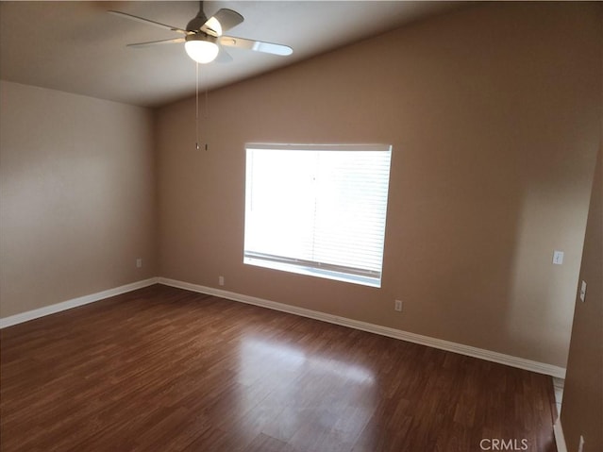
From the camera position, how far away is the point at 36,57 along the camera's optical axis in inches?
118

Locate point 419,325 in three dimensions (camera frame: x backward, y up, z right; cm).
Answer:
(-365, -103, 123)

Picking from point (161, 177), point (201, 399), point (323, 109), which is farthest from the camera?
point (161, 177)

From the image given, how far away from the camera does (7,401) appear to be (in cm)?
248

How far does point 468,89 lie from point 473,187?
0.91 metres

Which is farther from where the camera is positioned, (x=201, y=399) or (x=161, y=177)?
(x=161, y=177)

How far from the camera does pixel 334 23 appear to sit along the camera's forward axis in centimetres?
314

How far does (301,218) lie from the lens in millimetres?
4289

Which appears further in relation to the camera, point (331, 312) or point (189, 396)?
point (331, 312)

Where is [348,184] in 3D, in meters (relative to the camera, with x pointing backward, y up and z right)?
(-3.94, 0.47, 0.53)

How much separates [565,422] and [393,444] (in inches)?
42.8

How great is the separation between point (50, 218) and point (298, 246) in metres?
2.83

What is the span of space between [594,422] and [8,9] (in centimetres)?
411

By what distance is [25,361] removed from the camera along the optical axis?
3.00 m

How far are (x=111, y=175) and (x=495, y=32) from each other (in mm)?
4559

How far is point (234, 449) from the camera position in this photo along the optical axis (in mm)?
2126

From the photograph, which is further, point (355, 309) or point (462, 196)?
point (355, 309)

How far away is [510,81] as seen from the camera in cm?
310

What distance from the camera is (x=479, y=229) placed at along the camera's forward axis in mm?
3315

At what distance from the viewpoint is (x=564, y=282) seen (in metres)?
3.06

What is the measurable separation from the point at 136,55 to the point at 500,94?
3304 millimetres

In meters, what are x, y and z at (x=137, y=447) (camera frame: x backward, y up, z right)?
(-2.12, -1.34, -0.99)

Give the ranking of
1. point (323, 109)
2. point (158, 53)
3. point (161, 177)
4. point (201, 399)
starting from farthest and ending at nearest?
point (161, 177)
point (323, 109)
point (158, 53)
point (201, 399)
